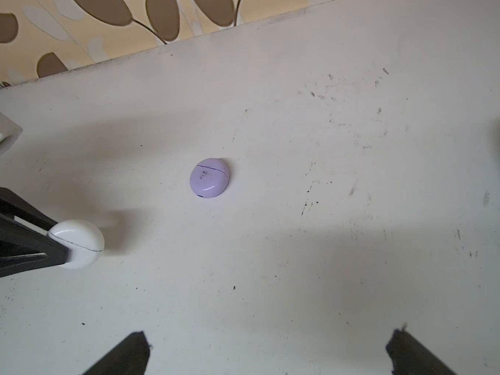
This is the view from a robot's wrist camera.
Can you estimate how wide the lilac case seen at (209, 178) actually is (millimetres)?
~50 mm
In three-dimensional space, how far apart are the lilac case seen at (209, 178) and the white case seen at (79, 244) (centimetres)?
~14.3 cm
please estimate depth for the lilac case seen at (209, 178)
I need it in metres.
~0.292 m
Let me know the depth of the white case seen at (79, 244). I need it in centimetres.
~24.3 cm
